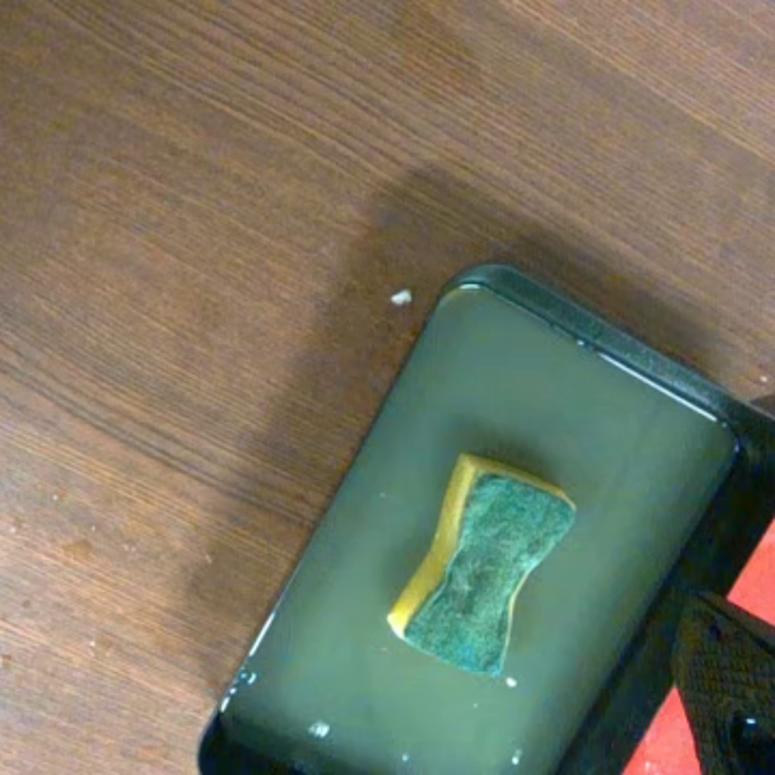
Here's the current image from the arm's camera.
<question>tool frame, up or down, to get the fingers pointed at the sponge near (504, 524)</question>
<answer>Move the gripper down.</answer>
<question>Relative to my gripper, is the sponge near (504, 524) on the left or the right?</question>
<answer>Right, judging by the image.</answer>
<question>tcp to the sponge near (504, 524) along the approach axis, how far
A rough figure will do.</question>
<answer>Around 0.19 m forward.</answer>
